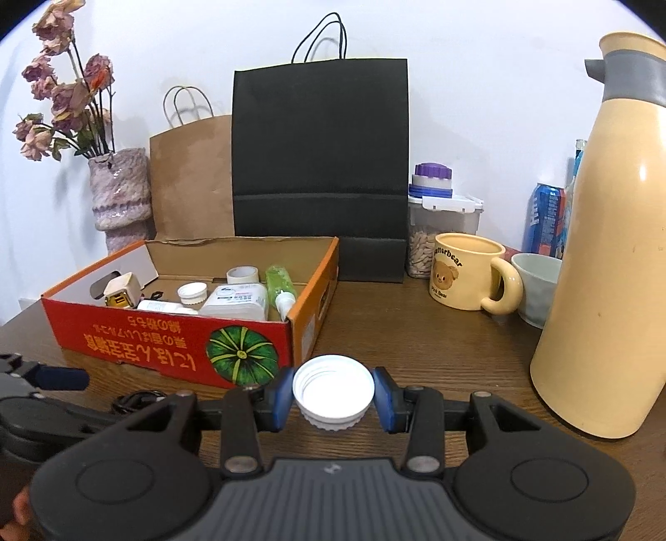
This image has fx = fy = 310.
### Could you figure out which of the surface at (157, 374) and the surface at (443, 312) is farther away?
The surface at (443, 312) is the more distant one.

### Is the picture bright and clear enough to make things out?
Yes, the scene is brightly lit and most objects look reasonably sharp.

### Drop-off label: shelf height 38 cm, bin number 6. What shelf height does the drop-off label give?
The label gives a shelf height of 38 cm.

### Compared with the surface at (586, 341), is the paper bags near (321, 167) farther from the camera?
Yes

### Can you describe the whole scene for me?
A wooden table against a pale wall holds a red and orange cardboard box with small bottles and other items inside, along with a yellow bear mug and a tall cream-colored jug. Behind them are a brown paper bag, a black paper bag, a clear container and a vase of dusty pink flowers. In the foreground, a black gripper with blue tips holds a white cap.

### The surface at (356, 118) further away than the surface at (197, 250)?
No

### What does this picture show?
A black gripper with blue-tipped fingers is holding a white ridged cap over a wooden table with a box, bags, a mug and other household items.

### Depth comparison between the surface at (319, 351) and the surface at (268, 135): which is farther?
The surface at (268, 135) is farther.

